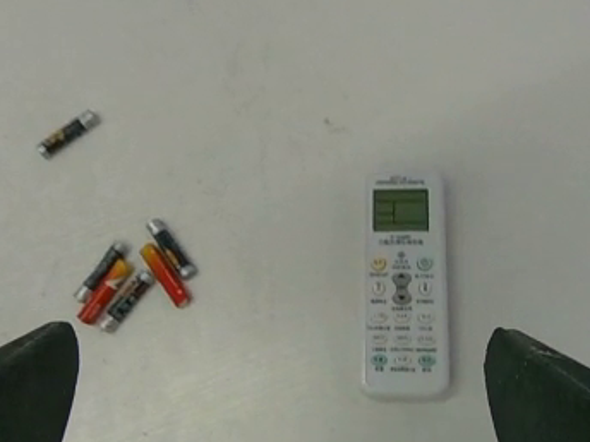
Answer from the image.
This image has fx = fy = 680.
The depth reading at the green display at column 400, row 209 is 388 millimetres.
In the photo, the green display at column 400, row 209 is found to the right of the gripper.
